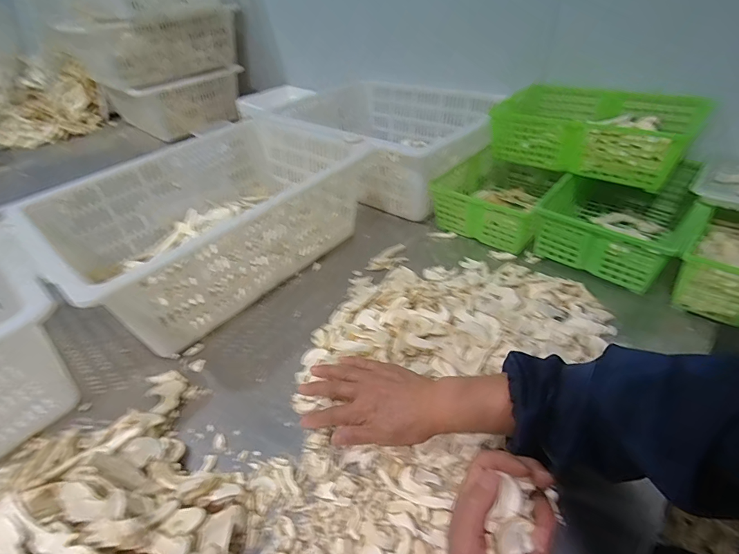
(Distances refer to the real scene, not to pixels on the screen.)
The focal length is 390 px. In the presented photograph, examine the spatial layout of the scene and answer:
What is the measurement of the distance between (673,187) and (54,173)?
182.0 cm

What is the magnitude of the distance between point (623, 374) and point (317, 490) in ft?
1.11

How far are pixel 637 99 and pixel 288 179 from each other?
76.5 cm

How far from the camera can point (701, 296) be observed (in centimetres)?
58.2

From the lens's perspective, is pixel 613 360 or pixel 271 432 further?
pixel 271 432

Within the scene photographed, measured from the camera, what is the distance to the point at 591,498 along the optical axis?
0.43m

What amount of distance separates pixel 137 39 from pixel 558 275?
4.944ft

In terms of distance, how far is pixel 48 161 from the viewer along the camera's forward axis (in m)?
1.36

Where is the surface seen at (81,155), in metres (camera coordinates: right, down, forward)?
(-1.043, -0.439, 1.384)

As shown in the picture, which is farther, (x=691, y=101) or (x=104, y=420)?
(x=691, y=101)

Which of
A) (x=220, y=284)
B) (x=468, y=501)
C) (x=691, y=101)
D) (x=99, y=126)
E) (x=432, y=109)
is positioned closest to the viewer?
(x=468, y=501)

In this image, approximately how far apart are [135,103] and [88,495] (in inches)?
57.61

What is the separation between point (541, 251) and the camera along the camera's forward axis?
28.41 inches

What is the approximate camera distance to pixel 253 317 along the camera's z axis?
2.228 feet

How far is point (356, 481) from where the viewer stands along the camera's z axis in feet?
1.46

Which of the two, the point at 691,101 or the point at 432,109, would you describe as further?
the point at 432,109

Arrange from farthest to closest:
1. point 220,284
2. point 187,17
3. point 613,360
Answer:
point 187,17 > point 220,284 > point 613,360

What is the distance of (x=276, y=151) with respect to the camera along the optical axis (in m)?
0.94

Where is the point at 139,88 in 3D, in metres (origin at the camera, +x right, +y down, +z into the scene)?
(-0.794, -0.652, 1.322)

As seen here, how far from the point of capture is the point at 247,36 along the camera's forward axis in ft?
5.01

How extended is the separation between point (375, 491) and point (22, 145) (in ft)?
6.45

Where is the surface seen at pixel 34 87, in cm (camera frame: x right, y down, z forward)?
(-176.3, -99.8, 200.4)

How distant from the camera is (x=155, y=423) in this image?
1.661 ft
